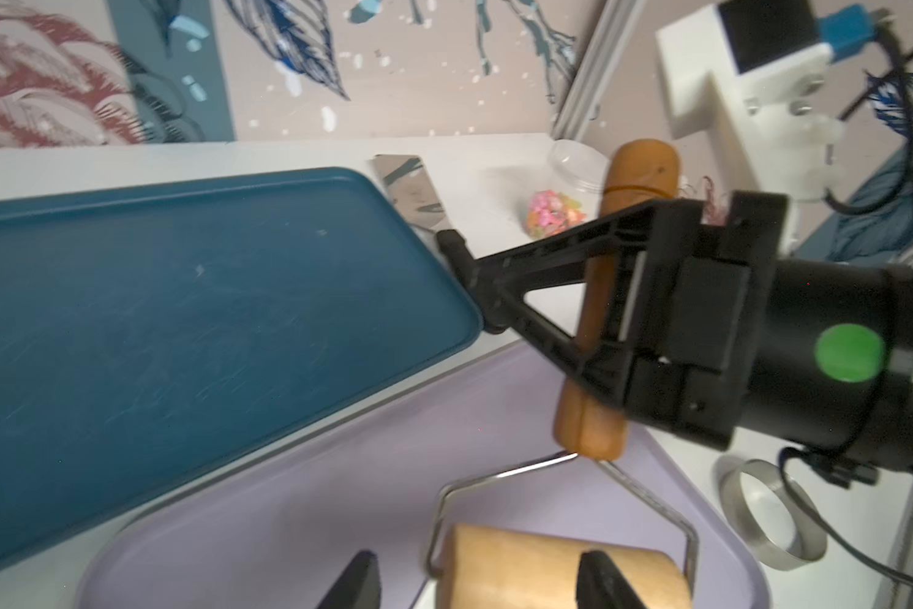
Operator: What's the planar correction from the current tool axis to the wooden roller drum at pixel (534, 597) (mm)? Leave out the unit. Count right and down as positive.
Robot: [19, 52]
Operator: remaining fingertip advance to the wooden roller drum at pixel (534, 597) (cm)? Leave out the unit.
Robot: 2.6
